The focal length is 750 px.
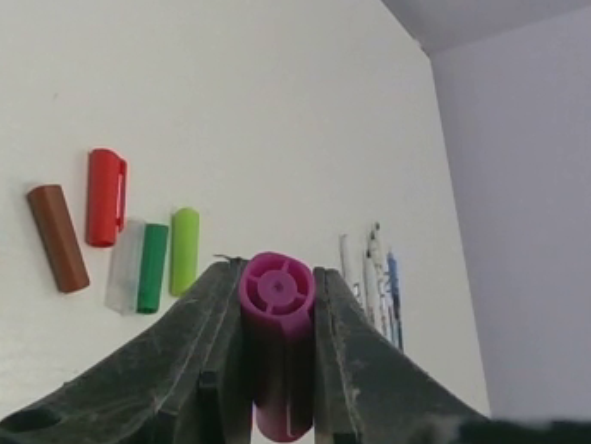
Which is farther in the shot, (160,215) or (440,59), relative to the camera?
(440,59)

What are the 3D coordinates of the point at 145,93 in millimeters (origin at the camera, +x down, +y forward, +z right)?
(-62, 362, -73)

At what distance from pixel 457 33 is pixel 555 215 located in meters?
0.262

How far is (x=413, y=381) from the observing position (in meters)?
0.087

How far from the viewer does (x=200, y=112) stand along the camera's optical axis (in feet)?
1.329

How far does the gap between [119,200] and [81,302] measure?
46mm

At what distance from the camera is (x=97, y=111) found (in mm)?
326

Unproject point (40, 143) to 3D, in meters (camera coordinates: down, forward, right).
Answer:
(-0.031, 0.292, -0.100)

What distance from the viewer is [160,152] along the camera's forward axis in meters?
0.364

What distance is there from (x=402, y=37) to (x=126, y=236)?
1.943 ft

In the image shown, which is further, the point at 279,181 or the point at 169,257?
the point at 279,181

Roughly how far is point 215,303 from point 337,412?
0.043 m

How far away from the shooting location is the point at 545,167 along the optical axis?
0.884m

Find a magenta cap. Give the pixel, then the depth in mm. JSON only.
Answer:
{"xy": [277, 327], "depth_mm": 118}

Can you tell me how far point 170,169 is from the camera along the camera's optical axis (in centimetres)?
36.9

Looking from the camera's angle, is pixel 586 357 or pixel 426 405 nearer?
pixel 426 405

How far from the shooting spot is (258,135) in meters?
0.463

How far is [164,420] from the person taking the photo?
0.073 meters
